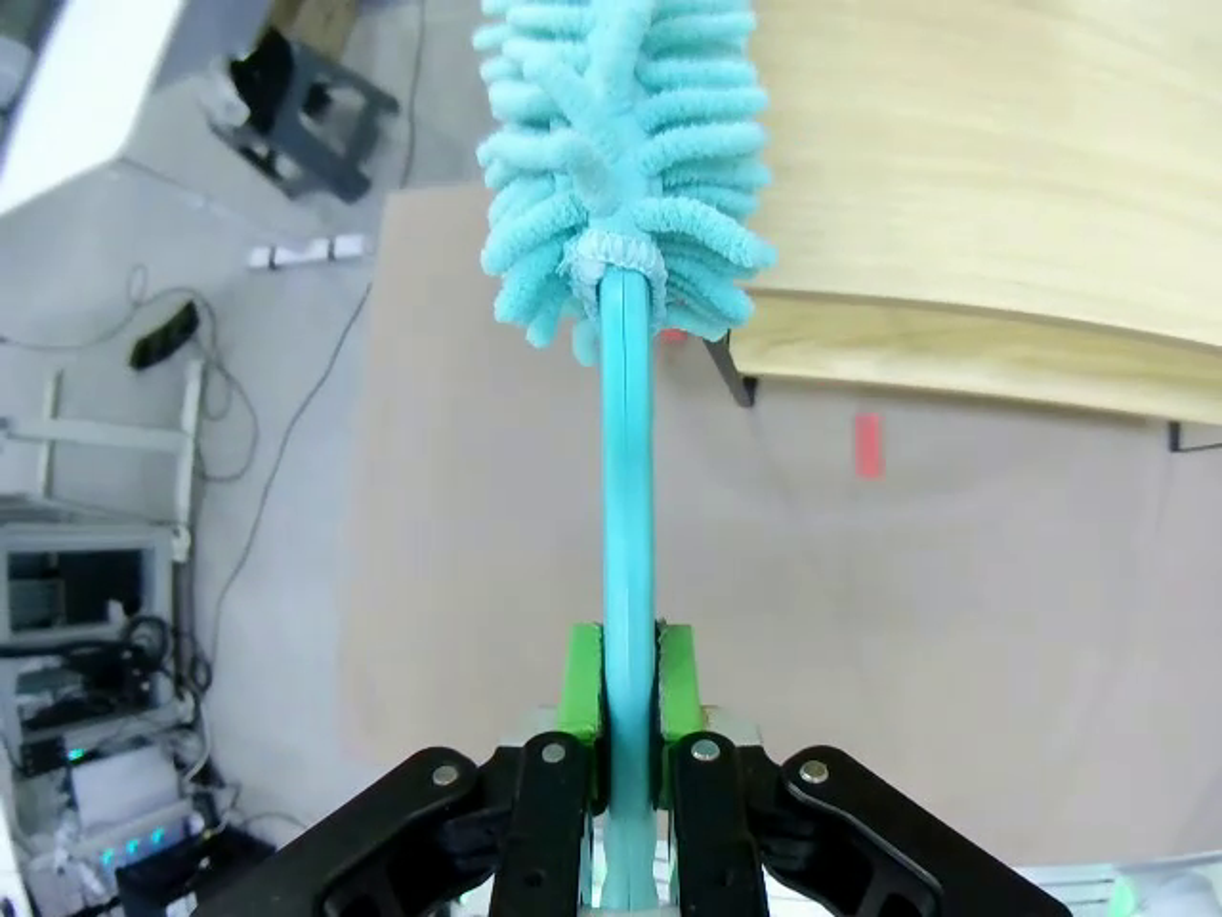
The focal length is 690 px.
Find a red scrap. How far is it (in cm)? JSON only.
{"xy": [869, 446], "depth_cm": 55.0}
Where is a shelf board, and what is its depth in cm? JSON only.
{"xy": [993, 172], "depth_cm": 21.5}
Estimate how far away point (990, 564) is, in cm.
52.0
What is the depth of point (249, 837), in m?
1.696
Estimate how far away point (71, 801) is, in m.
1.378
